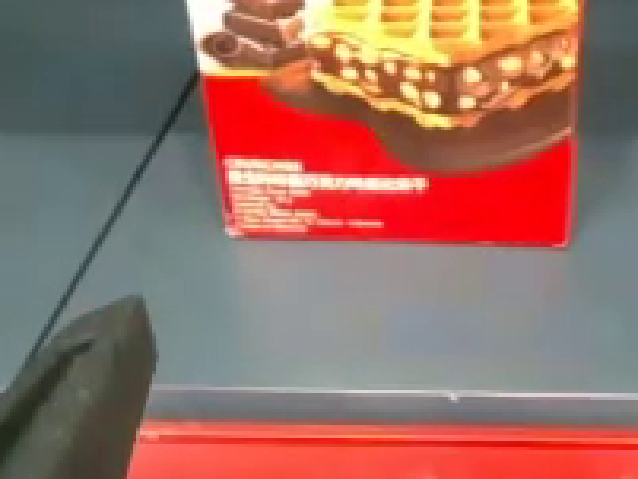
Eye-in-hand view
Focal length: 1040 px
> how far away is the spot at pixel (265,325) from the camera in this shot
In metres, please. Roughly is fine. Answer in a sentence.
Along the camera's viewing axis, the spot at pixel (265,325) is 0.26 metres out.
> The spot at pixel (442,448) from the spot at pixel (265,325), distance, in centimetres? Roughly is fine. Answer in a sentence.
The real-world distance between the spot at pixel (442,448) and the spot at pixel (265,325) is approximately 6 centimetres.
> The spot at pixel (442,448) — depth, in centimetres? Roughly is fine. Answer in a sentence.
The distance between the lens and the spot at pixel (442,448) is 23 centimetres.
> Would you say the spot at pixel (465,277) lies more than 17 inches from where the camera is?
No.
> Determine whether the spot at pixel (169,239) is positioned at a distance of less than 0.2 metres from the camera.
No.
